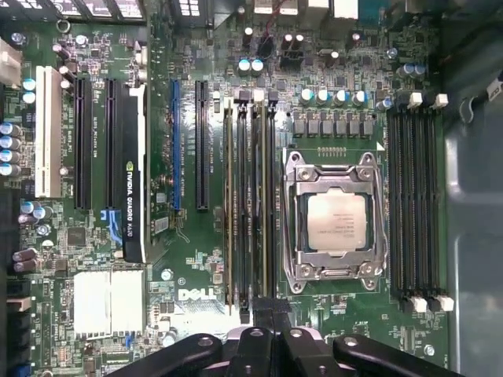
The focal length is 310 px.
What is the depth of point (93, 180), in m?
0.216
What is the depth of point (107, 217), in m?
0.203
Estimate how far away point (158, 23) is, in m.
0.167
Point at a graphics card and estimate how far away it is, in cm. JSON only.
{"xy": [134, 168], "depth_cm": 15.1}
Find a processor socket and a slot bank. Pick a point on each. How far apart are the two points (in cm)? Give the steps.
Processor socket: at (334, 224), depth ≈ 22.4 cm
Slot bank: at (250, 197), depth ≈ 22.4 cm
Gap in the image plane ≈ 6.3 cm
Depth gap = 22.4 - 22.4 = 0.0 cm
Straight-line distance = √(gap in the image plane² + depth gap²) = √(6.3² + 0.0²) = 6.3 cm
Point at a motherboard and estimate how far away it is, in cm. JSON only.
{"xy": [197, 260], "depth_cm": 22.1}
